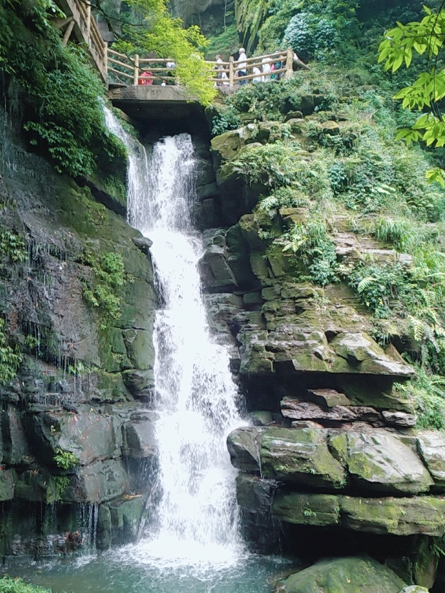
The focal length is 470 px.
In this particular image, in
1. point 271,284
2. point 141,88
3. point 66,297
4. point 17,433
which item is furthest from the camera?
point 141,88

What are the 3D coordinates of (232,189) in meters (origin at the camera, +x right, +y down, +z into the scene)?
(0.29, -3.14, 14.32)

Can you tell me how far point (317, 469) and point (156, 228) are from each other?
9.81m

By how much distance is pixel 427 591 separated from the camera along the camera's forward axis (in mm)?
6734

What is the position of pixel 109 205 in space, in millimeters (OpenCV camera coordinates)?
(-3125, -2498, 13216)

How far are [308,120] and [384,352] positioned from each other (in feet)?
29.5

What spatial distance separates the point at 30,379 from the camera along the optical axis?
8834 mm

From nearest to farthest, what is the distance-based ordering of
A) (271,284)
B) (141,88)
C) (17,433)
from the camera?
(17,433) < (271,284) < (141,88)

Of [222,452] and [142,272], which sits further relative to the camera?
[142,272]

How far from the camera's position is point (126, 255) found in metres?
11.9

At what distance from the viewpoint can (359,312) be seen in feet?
34.0

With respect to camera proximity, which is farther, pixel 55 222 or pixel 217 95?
pixel 217 95

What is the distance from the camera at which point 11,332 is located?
29.1 feet

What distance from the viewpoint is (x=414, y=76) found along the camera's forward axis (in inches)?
707

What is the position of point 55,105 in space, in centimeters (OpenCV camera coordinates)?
(-397, -449, 1147)

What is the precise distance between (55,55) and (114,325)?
6851 mm

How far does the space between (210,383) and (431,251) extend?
6.24 meters

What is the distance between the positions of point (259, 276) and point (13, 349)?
20.1ft

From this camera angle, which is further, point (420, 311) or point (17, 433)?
point (420, 311)

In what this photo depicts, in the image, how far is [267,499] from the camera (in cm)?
851

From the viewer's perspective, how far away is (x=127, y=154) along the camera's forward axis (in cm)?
1366

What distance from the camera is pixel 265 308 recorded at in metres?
11.5

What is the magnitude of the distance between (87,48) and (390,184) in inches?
403
